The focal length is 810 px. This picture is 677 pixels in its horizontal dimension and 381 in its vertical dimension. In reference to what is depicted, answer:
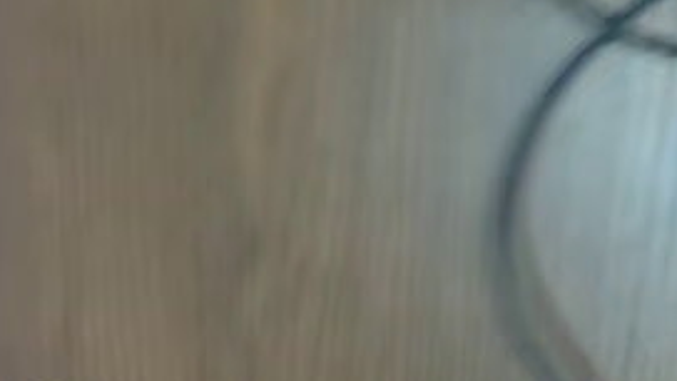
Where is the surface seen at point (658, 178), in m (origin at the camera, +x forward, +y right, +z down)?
(0.254, 0.106, -0.004)

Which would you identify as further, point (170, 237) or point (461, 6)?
point (170, 237)

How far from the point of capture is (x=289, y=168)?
339mm

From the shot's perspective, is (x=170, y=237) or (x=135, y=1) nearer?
(x=135, y=1)

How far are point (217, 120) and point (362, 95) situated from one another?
0.07 metres

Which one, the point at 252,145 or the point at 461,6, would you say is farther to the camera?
the point at 252,145

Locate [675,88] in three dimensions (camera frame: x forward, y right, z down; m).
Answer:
(0.243, 0.108, -0.032)

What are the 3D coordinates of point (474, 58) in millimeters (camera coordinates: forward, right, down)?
(280, 48, -47)

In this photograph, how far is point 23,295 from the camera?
0.46 metres

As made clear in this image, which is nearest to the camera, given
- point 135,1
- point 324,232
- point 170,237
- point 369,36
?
point 369,36

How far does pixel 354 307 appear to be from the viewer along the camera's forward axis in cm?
34.0

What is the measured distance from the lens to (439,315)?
31.8 cm

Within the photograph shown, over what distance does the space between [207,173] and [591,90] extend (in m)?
0.18

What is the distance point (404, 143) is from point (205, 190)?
0.342ft

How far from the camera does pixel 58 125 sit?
0.41 metres

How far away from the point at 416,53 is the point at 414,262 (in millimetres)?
82

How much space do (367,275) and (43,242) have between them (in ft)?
0.62

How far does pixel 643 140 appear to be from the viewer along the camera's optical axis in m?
0.25

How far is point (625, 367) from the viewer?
27.9cm

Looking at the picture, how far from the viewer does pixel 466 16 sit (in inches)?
10.92

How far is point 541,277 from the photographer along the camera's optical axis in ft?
0.95

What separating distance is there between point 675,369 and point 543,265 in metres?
0.06

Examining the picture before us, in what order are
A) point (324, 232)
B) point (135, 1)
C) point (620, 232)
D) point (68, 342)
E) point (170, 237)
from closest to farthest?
point (620, 232) → point (324, 232) → point (135, 1) → point (170, 237) → point (68, 342)
